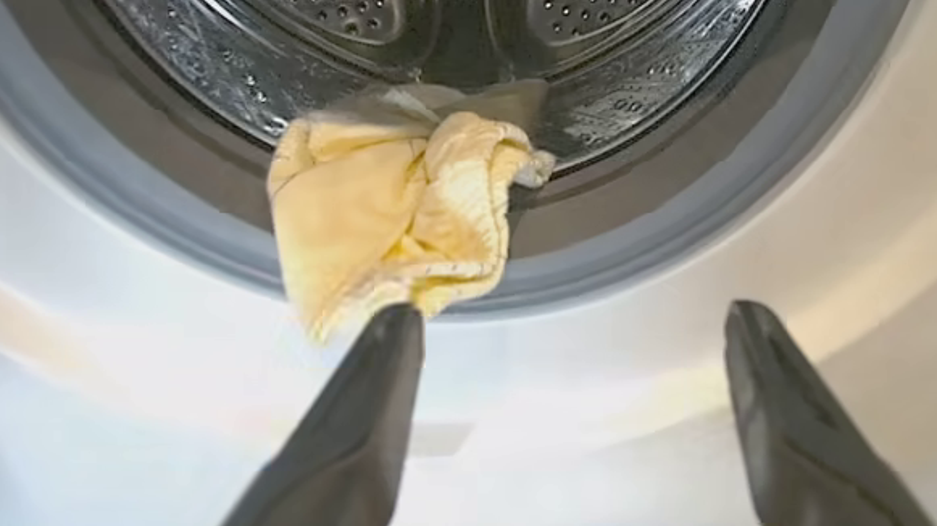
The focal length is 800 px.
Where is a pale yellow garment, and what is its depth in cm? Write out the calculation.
Location: (397, 166)
Opposite edges: (275, 227), (542, 181)
Span in pixels = √((542 − 275)² + (227 − 181)²) = 271 px
Real span ≈ 11.6 cm
Depth = focal length × real span / span in pixels = 800 × 11.6 / 271 = 34.2 cm
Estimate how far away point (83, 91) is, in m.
0.281
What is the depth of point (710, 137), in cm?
31.8
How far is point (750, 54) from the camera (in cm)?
31.0
